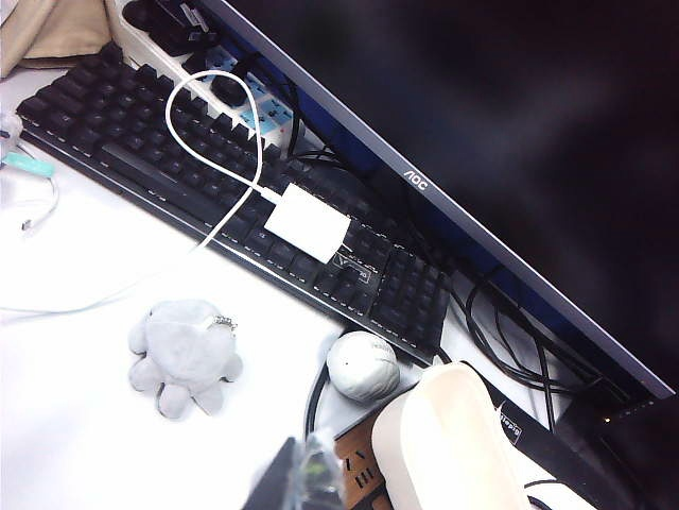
**Question:** What's the depth to the brown box located at (354, 466)?
**Answer:** Approximately 36.0 cm.

**Question:** How far is point (107, 453) from me, looking through this camera?
**Answer:** Approximately 31.6 cm.

**Question:** Point (4, 191) or point (622, 83): which one is farther away from the camera?
**Answer:** Point (4, 191).

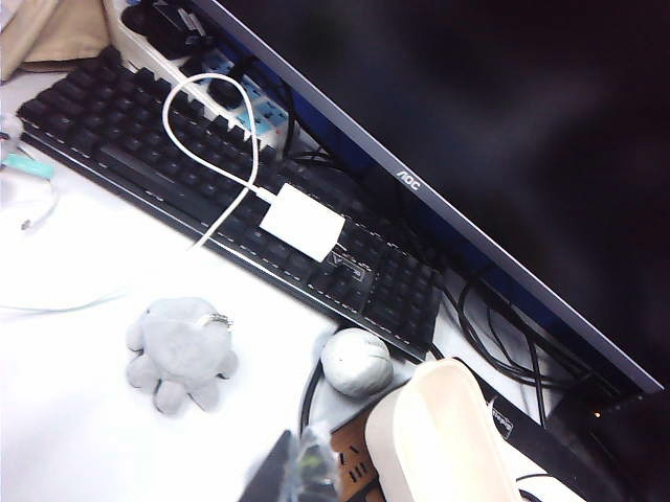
**Question:** What's the depth to the keyboard located at (222, 186)?
**Answer:** Approximately 45.3 cm.

**Question:** How far is point (60, 252) from me, looking through this camera?
**Answer:** Approximately 37.7 cm.

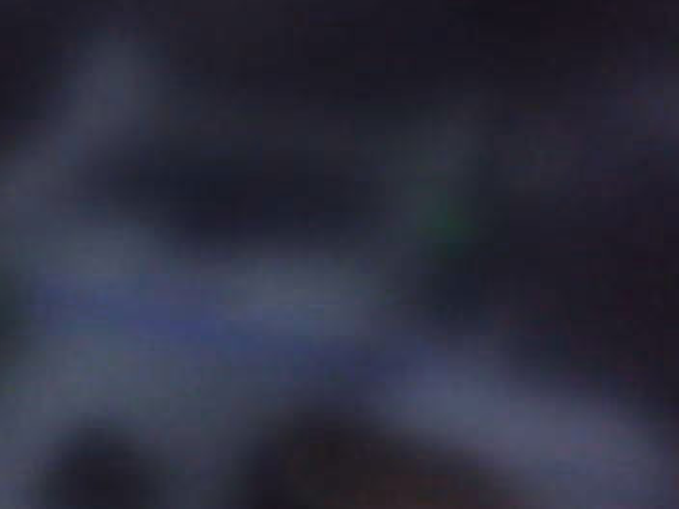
**Question:** What's the depth to the blurred dark monitor located at (290, 182)?
**Answer:** Approximately 31.0 cm.

**Question:** How far is point (448, 76) from me, looking through this camera?
**Answer:** Approximately 29.1 cm.

